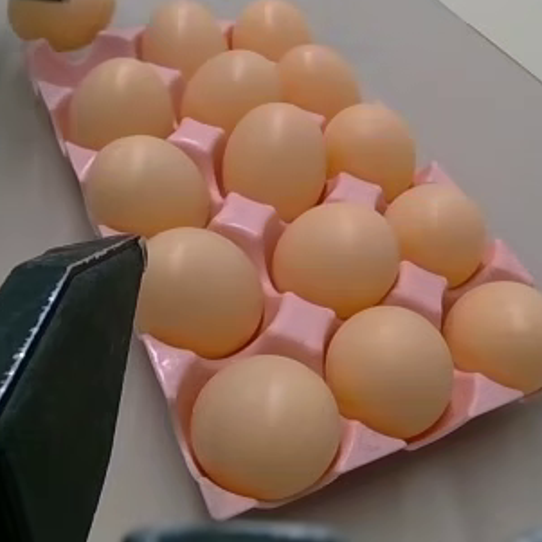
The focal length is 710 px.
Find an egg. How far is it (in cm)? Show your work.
Position in the image: (263, 418)
Opposite edges: (189, 428), (341, 428)
Apparent size = 341 − 189 = 152 px
Actual size ≈ 4.2 cm
Depth = focal length × actual size / apparent size = 710 × 4.2 / 152 = 19.6 cm
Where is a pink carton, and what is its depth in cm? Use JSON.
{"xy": [296, 328], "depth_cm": 21.9}
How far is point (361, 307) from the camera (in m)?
0.234
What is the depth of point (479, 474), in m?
0.226
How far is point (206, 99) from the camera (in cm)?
28.7
